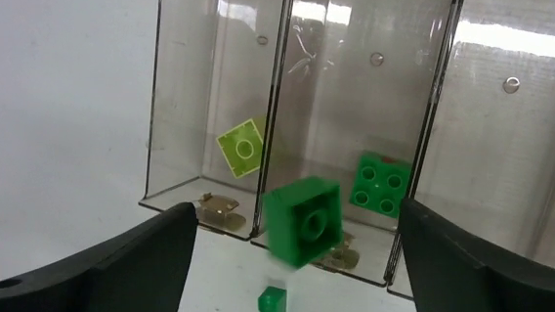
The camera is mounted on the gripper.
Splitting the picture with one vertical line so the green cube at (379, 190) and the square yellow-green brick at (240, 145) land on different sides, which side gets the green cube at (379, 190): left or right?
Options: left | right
right
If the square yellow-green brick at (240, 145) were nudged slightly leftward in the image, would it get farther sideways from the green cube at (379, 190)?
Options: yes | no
yes
